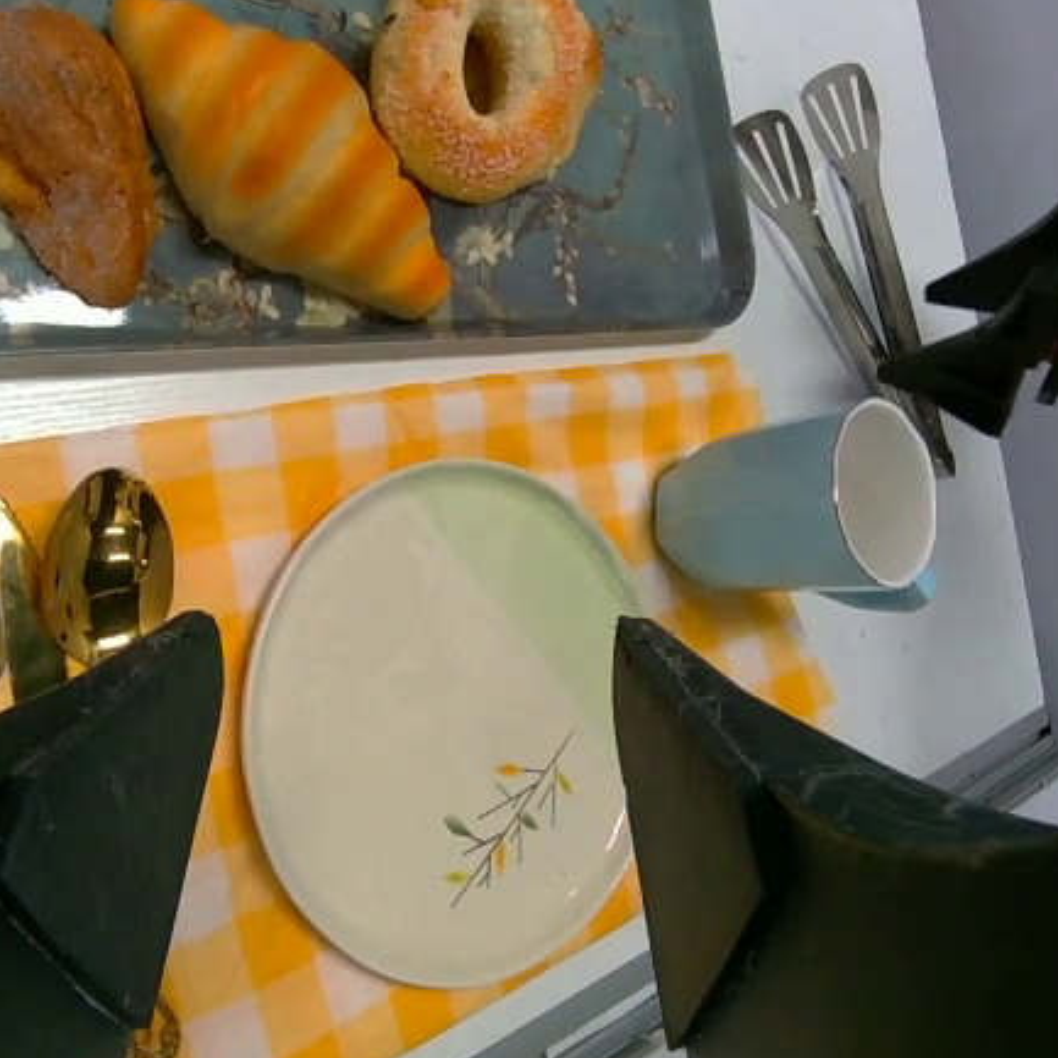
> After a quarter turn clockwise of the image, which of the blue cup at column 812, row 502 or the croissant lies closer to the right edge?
the croissant
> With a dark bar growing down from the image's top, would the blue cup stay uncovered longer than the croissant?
yes
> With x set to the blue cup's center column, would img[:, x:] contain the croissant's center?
no
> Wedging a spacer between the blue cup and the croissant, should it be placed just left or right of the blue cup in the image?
left
